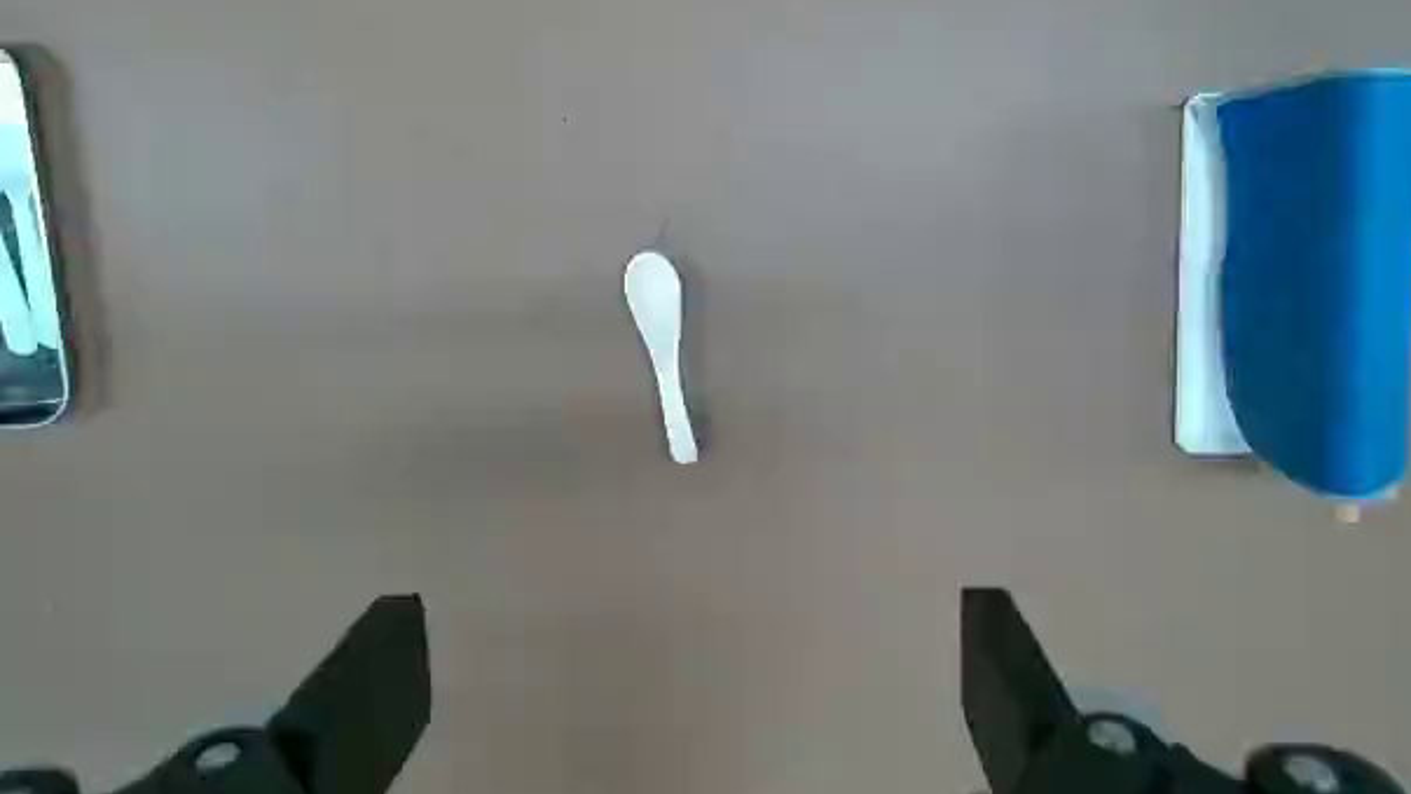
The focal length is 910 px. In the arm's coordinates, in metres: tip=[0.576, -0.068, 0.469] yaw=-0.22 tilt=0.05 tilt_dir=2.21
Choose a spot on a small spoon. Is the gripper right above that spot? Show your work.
Small spoon: pixel (651, 284)
Where the gripper would land: (768, 302)
Gap right in the image ≈ -0.076 m
Gap up in the image ≈ 0.014 m
Image right, in the arm's axes = (cos(yaw), sin(yaw)) = (cos(-0.22), sin(-0.22)) = (0.976, -0.218)
Image up, in the arm's axes = (-sin(yaw), cos(yaw)) = (0.218, 0.976)
Move = gap right · image right + gap up · image up = -0.076 · (0.976, -0.218) + 0.014 · (0.218, 0.976) = (-0.071, 0.030) m
Target = tip + move = (0.576, -0.068) + (-0.071, 0.030) = (0.505, -0.038) m
Length of the move = √((-0.071)² + 0.030²) = 0.077 m
Lined up (within 0.02 m)? 0.077 ≥ 0.02, so no
